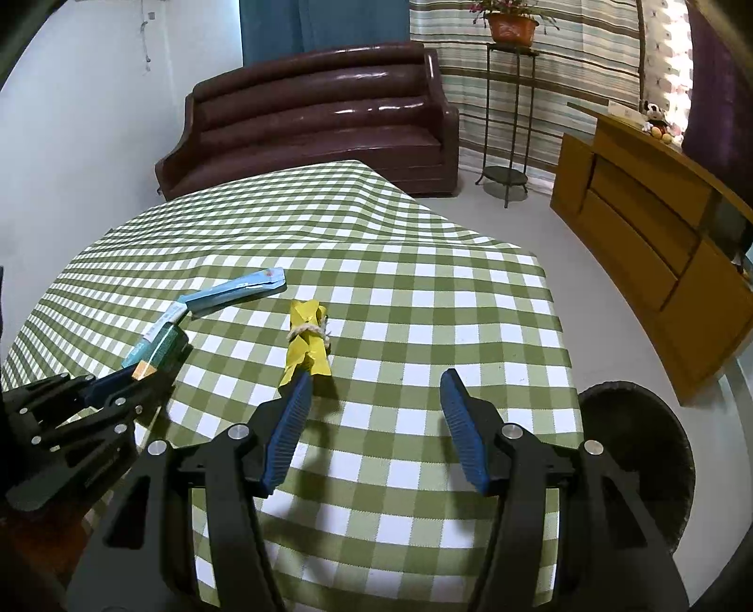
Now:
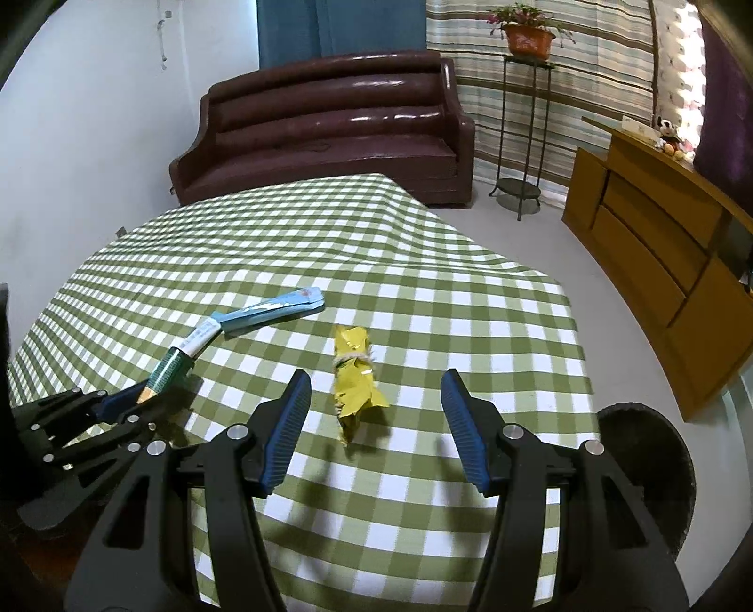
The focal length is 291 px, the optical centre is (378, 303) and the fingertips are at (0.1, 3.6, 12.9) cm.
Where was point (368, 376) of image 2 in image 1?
[319, 349]
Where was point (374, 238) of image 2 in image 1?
[344, 219]
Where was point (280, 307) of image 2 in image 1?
[242, 286]
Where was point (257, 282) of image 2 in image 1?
[224, 265]
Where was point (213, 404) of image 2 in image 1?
[177, 383]
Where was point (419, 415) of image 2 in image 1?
[375, 389]
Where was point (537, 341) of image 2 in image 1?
[506, 311]
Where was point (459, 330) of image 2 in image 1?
[421, 302]
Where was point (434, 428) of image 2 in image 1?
[390, 403]
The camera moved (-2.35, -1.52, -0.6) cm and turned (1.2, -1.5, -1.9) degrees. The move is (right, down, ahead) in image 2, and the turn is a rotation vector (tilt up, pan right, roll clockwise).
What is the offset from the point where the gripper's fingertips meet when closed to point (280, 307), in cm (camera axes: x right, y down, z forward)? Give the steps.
Same point in image 1: (242, 286)
Lens distortion: too large to triangulate
Depth ≈ 21.8 cm
Right of the camera ≈ -7.7 cm
Down from the camera ≈ 0.3 cm
Offset = (right, down, depth) - fingertips = (-7.7, 0.3, 21.8) - (0.1, 3.6, 12.9) = (-7.8, -3.3, 8.9) cm
Would the fingertips close on that exact spot? no
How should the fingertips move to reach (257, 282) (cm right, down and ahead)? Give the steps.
Same point in image 1: (224, 265)
Lens distortion: too large to triangulate
Depth ≈ 25.1 cm
Right of the camera ≈ -11.1 cm
Down from the camera ≈ -2.0 cm
Offset = (right, down, depth) - fingertips = (-11.1, -2.0, 25.1) - (0.1, 3.6, 12.9) = (-11.2, -5.6, 12.2) cm
Would the fingertips close on that exact spot? no
